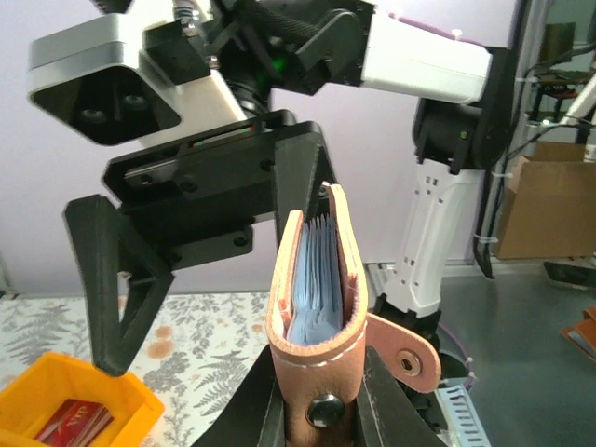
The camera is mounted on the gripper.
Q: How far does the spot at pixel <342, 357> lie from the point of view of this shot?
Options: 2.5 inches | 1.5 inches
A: 2.5 inches
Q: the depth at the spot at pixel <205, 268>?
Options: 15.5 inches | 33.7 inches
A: 33.7 inches
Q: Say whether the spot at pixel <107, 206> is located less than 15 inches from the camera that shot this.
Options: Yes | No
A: Yes
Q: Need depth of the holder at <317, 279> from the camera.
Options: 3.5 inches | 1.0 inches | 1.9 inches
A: 3.5 inches
